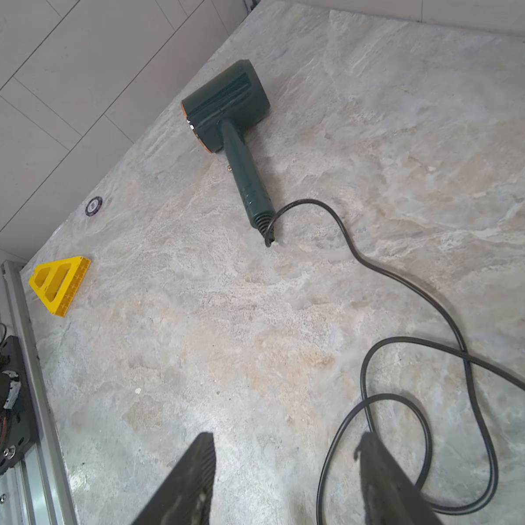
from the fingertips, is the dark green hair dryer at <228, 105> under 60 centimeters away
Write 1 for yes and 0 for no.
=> 1
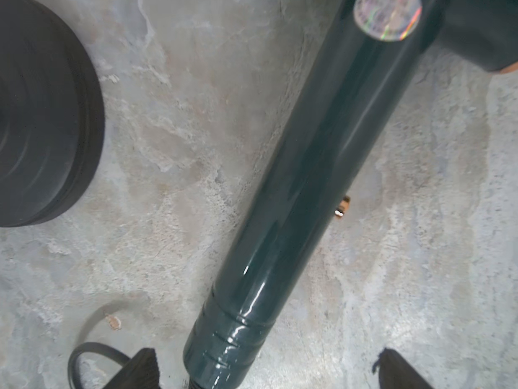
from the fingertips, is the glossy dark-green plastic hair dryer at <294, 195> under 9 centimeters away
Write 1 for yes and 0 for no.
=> 1
